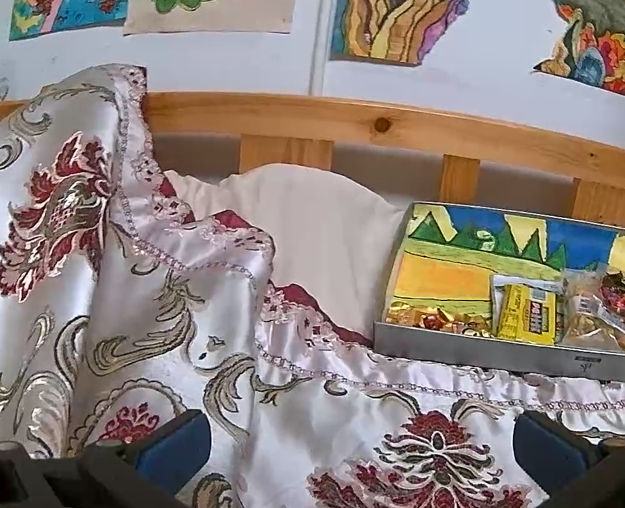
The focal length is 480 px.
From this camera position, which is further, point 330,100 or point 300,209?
point 330,100

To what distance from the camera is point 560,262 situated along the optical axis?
50.1cm

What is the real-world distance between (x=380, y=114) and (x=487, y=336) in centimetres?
31.0

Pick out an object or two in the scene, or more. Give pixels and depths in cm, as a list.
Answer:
- yellow packet [526,313]: 38.8 cm

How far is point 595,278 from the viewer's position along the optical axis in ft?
1.33

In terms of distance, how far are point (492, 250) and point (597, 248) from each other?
0.14m

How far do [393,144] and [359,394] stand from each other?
1.133 ft

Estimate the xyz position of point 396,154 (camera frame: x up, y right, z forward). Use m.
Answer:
(0.126, 0.103, 0.587)

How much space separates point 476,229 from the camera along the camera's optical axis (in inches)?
21.76

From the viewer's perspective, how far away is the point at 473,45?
0.58 m

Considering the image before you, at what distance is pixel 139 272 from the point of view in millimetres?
392

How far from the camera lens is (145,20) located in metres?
0.61

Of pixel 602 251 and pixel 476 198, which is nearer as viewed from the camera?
pixel 602 251

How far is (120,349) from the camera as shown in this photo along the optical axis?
0.915 feet

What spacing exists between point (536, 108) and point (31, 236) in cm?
62.5

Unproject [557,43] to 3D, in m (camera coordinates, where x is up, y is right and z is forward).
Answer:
(0.310, 0.337, 0.567)

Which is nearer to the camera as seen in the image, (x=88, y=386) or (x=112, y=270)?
(x=88, y=386)

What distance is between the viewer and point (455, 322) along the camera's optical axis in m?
0.40
